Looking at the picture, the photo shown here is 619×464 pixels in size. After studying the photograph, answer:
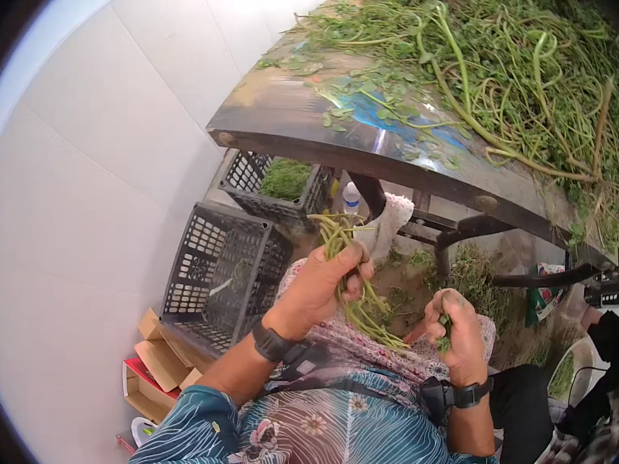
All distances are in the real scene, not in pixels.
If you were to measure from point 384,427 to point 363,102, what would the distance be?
38.5cm

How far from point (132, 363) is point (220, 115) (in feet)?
3.531

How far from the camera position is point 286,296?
0.262 metres

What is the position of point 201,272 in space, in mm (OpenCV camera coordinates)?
(-463, 167, 931)

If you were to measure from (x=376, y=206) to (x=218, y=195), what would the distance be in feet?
2.977

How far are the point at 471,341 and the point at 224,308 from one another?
0.966m

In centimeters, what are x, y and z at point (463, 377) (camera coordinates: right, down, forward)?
(20.2, 19.3, 22.1)

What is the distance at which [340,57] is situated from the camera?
29.0 cm

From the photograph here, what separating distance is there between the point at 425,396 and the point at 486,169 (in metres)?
0.308

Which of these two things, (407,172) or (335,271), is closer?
(407,172)

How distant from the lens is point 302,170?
1025mm

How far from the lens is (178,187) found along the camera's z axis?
1.024 metres

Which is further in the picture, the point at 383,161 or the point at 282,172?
the point at 282,172

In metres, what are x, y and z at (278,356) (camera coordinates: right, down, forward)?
(-0.040, 0.150, 0.260)

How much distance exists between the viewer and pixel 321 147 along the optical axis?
254 mm

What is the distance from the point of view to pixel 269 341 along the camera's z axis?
253mm

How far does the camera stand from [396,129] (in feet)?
0.767

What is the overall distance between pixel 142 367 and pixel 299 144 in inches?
43.54

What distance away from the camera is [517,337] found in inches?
27.54

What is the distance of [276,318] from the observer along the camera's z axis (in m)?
0.259
